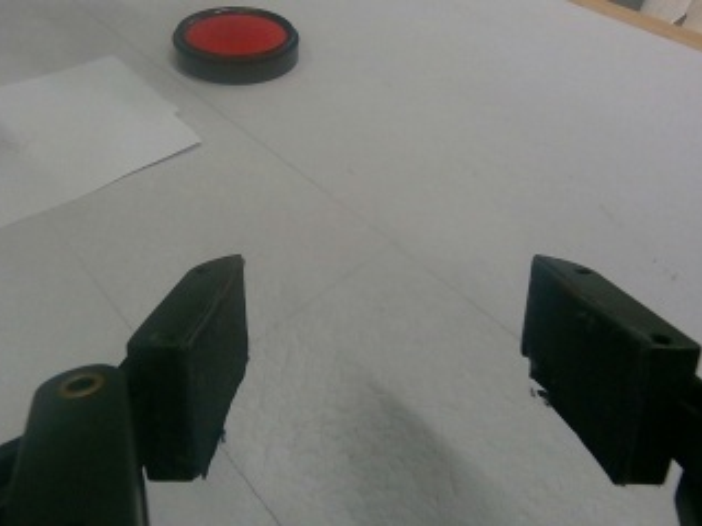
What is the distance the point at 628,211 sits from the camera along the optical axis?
20.6 cm

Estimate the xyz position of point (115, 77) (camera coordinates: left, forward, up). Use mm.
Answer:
(123, 246, 97)

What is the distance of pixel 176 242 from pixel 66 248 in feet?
0.12

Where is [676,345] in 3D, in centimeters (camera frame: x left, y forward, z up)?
(-4.5, 6.6, -1.1)

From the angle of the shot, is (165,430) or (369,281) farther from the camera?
(369,281)

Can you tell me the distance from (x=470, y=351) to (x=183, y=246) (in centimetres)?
10.7

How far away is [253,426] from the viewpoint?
0.433 feet

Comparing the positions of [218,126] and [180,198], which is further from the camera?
[218,126]

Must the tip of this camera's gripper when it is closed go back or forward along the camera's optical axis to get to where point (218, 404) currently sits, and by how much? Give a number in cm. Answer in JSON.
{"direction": "back", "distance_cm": 3.5}

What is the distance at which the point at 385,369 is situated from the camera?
0.15 meters

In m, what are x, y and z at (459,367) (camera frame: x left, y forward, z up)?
(-0.034, 0.150, -0.033)

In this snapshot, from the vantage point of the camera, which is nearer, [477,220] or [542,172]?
[477,220]

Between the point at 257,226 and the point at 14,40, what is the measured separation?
8.12 inches

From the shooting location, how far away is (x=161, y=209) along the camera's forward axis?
0.18 metres

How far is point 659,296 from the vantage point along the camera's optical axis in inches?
6.92

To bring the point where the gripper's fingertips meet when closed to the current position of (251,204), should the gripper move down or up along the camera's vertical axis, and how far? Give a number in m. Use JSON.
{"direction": "up", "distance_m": 0.030}

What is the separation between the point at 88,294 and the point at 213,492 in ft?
0.26

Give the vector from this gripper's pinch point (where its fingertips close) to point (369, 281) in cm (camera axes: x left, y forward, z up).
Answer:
(0.1, 5.7, 0.0)

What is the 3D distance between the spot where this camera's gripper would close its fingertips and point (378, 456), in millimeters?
49

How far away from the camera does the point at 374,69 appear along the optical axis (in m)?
0.27

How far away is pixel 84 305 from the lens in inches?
6.02

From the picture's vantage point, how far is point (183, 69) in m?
0.26

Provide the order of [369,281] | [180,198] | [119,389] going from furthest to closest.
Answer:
[180,198], [369,281], [119,389]

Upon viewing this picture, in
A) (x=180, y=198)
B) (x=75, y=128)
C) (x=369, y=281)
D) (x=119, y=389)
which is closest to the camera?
(x=119, y=389)

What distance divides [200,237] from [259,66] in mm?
116

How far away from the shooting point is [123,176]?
0.641 ft

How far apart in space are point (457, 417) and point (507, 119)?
0.17 m
